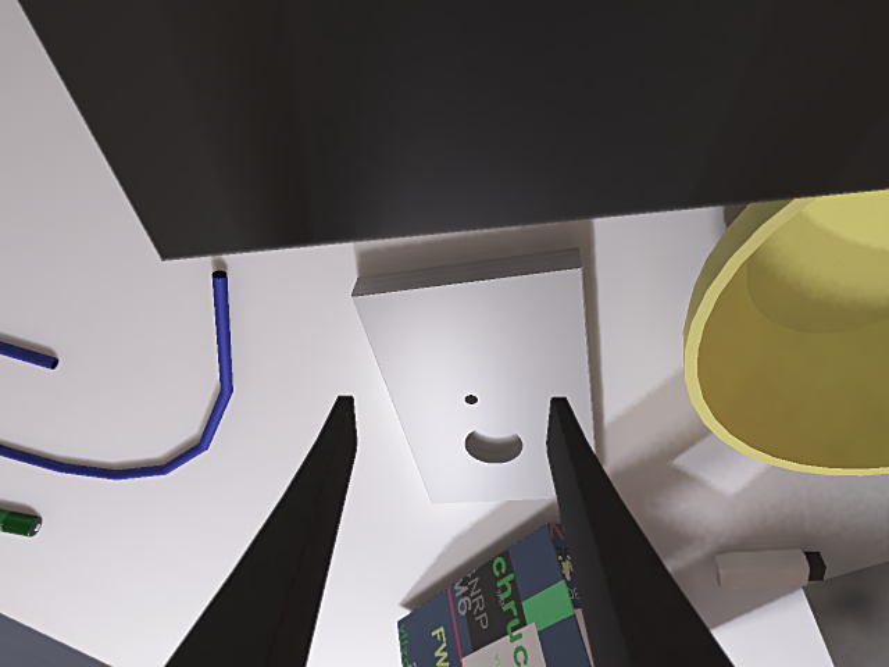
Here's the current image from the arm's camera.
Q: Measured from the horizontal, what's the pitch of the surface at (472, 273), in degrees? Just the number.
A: 89
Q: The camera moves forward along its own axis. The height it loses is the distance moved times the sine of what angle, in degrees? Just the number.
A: 50
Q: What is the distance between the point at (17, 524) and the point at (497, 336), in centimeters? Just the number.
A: 27.6
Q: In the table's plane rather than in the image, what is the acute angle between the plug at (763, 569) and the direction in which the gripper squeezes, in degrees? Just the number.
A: 16
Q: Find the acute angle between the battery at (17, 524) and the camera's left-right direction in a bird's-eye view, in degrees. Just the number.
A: 12
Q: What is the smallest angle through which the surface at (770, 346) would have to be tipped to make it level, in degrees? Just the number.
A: 39
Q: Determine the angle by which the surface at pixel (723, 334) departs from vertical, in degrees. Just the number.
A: 41
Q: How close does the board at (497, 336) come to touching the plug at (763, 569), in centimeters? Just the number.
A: 7.9
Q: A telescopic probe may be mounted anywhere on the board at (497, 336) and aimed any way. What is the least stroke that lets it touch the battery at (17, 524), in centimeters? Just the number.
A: 21.3
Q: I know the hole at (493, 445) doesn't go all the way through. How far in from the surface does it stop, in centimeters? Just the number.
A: 0.6
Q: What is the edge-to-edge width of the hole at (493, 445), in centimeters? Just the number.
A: 2.2
